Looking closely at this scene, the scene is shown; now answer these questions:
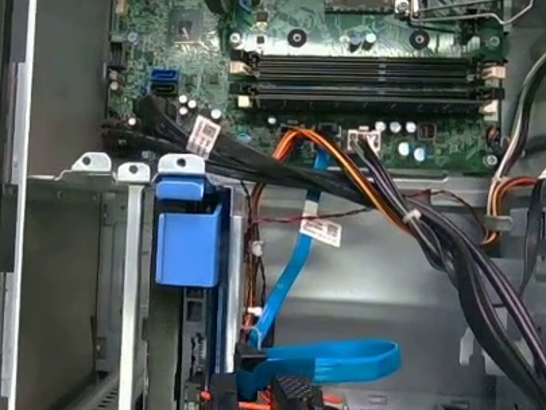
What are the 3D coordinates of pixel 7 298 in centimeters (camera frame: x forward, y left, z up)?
(18.6, 9.7, -3.4)

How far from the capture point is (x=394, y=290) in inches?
13.97

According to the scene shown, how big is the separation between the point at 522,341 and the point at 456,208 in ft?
0.368

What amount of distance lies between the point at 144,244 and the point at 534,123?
0.862ft

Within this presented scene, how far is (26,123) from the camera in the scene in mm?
187

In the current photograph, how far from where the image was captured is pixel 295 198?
0.332m

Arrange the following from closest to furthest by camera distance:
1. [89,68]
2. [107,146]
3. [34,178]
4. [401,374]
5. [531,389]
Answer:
[34,178]
[531,389]
[89,68]
[107,146]
[401,374]

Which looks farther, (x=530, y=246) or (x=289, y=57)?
(x=289, y=57)

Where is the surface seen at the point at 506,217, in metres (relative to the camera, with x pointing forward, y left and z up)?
(0.303, -0.126, -0.007)

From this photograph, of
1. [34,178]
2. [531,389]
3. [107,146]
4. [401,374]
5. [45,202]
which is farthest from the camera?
[401,374]

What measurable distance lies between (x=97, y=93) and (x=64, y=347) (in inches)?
5.93

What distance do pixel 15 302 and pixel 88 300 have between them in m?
0.145

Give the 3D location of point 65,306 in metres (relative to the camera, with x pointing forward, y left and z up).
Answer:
(0.287, 0.115, -0.056)

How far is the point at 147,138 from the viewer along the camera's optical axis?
11.20 inches

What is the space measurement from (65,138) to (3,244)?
0.304ft

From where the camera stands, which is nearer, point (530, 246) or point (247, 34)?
point (530, 246)

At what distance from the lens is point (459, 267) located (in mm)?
263

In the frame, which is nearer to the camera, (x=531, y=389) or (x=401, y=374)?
(x=531, y=389)

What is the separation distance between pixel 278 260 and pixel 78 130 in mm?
153

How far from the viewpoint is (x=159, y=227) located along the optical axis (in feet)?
0.640

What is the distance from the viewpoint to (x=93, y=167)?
0.195 m

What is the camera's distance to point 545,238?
0.286 metres

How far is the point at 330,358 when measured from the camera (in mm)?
221
